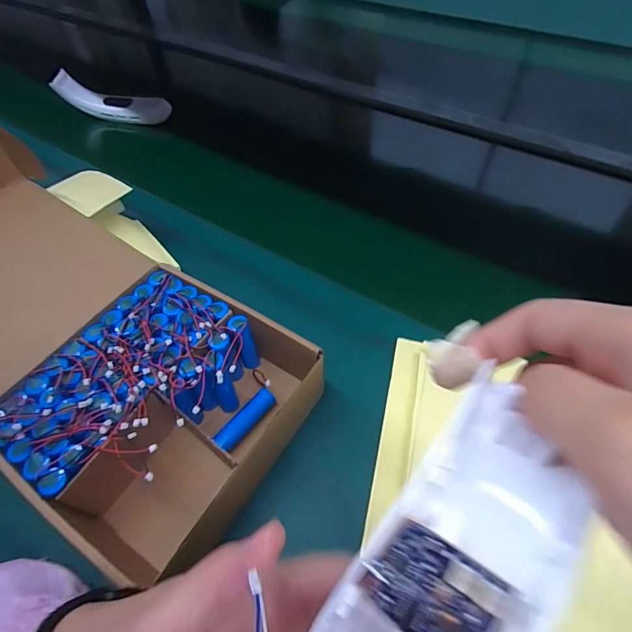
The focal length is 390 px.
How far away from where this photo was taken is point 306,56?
42.60 inches

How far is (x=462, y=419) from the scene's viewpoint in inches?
5.29

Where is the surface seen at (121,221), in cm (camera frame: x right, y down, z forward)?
(-23.5, -11.4, 47.6)

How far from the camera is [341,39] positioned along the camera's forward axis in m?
1.067

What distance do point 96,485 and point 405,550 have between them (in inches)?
11.75

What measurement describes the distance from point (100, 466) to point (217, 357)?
5.24 inches

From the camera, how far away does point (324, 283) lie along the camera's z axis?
17.52 inches

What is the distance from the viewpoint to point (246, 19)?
1.090 m

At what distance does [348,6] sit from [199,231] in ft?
3.178

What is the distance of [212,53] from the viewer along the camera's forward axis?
878mm

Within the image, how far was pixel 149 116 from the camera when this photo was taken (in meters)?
0.694

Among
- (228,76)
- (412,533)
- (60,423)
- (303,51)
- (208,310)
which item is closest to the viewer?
(412,533)

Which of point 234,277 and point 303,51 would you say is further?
point 303,51

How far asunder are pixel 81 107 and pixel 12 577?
0.762 m

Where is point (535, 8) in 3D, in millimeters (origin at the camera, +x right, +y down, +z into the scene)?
(657, -918, 1176)

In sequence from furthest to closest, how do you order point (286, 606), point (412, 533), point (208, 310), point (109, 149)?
point (109, 149), point (208, 310), point (286, 606), point (412, 533)

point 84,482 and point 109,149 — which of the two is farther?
point 109,149

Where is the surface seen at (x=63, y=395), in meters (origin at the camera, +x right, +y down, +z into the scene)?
(-0.197, 0.062, 0.308)

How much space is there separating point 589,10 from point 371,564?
1596 millimetres

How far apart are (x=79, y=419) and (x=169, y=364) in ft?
0.242

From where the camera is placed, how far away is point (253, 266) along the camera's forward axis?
47.9cm

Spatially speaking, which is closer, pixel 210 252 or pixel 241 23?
pixel 210 252

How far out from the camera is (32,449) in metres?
0.285
